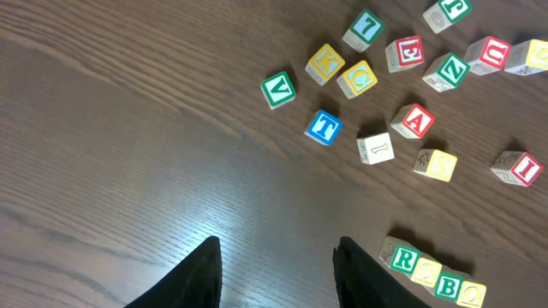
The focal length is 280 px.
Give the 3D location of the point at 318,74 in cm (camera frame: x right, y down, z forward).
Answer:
(4.6, -8.8, 30.7)

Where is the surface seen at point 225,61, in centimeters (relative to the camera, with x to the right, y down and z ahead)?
(-6.0, -11.0, 32.7)

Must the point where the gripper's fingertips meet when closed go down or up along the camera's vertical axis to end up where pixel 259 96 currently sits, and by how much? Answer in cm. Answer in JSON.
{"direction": "up", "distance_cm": 10.3}

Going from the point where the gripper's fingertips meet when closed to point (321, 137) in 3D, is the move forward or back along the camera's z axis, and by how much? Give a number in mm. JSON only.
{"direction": "forward", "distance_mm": 211}

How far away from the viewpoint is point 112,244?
33.5 centimetres

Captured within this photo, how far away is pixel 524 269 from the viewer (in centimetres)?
35.6

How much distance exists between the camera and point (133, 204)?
33.3cm

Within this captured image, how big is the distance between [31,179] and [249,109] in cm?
27.2

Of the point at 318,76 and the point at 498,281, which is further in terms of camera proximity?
the point at 498,281

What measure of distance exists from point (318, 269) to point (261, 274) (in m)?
0.072

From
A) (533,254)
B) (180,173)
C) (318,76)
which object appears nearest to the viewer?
(318,76)

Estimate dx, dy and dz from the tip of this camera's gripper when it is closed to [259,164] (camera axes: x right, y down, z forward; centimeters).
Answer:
(-2.0, -2.1, 24.1)

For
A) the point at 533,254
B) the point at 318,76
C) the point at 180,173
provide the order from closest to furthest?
the point at 318,76 → the point at 180,173 → the point at 533,254

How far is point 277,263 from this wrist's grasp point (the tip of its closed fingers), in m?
0.268

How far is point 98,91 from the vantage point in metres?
0.324

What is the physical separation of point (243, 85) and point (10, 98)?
10.67 inches

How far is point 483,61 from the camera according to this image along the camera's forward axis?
1.012 ft

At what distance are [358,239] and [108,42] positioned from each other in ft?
1.253

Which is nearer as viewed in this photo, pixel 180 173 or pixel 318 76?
pixel 318 76

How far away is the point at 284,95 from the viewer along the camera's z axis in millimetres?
303

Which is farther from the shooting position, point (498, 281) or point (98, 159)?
point (498, 281)

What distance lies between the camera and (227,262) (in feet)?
1.120

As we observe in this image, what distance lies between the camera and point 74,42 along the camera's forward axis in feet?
1.050

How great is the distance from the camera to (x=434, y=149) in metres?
0.343

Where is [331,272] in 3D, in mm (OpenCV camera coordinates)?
(70, 148, 347)

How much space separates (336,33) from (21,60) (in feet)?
1.209

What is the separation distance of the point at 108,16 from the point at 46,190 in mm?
218
